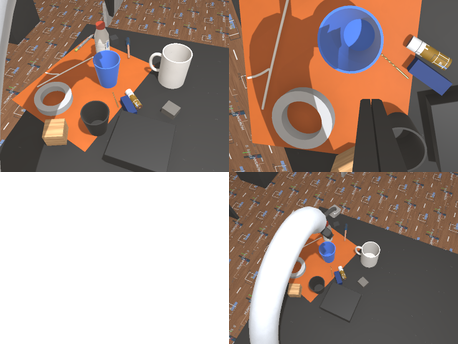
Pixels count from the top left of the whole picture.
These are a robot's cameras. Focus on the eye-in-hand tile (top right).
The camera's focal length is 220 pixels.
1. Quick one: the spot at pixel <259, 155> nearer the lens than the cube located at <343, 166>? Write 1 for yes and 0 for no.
0
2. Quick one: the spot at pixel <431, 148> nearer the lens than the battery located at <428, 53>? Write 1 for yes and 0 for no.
0
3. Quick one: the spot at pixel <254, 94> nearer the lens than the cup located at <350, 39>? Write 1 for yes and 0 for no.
0
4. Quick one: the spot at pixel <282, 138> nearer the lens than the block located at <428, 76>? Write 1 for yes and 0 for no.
0
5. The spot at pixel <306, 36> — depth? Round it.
38 centimetres
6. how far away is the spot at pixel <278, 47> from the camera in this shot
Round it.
40 centimetres
